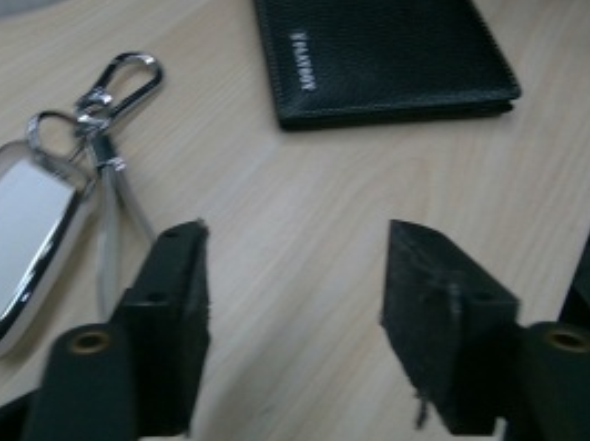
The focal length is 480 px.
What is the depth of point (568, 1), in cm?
24.9
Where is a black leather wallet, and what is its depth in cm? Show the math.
Pixel: (382, 52)
Edges: (265, 44), (486, 28)
Span in the image = sqrt((486 - 265)**2 + (44 - 28)**2) = 222 px
True span ~ 9.6 cm
Depth = focal length * true span / span in the image = 480 * 9.6 / 222 = 20.8 cm
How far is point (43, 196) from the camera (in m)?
0.152
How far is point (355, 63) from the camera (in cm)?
19.3
